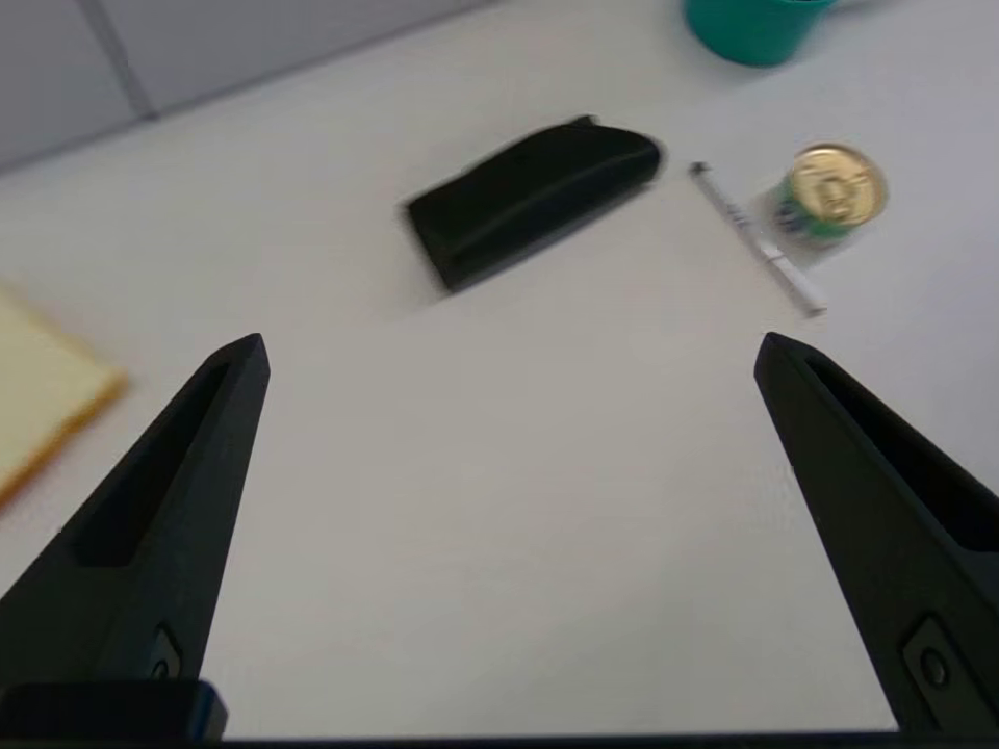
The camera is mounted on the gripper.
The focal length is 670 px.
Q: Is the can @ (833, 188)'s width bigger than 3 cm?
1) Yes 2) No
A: 1) Yes
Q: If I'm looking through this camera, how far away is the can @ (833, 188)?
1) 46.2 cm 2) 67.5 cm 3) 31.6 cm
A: 1) 46.2 cm
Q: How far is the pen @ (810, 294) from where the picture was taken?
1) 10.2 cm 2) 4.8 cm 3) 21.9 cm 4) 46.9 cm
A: 4) 46.9 cm
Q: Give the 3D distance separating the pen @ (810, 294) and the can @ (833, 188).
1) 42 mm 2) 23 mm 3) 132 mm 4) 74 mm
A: 4) 74 mm
